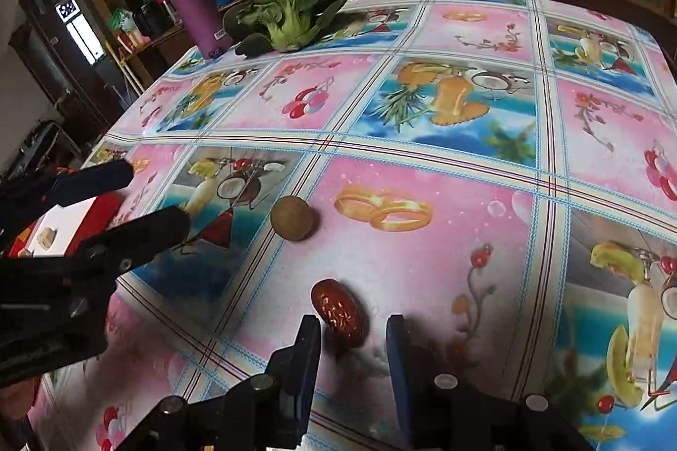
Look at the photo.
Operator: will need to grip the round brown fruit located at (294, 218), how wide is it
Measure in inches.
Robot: Roughly 0.9in
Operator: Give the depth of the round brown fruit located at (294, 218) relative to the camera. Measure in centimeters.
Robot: Roughly 14.6cm
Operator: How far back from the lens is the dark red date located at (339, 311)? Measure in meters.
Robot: Roughly 0.123m
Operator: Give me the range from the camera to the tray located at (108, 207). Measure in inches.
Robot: Roughly 8.7in
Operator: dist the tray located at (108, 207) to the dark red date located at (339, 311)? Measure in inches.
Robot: Roughly 10.1in
